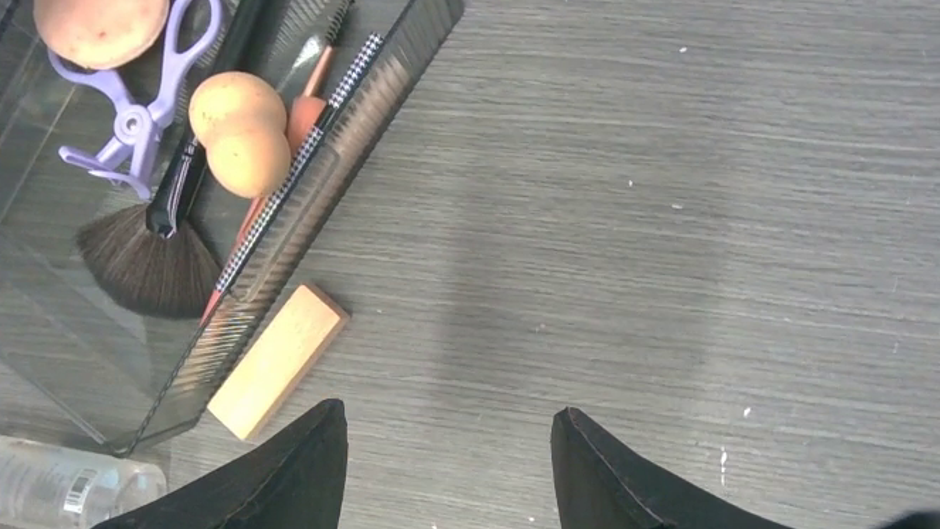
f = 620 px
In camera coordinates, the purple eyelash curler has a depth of 26.7 cm.
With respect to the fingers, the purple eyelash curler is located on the left.
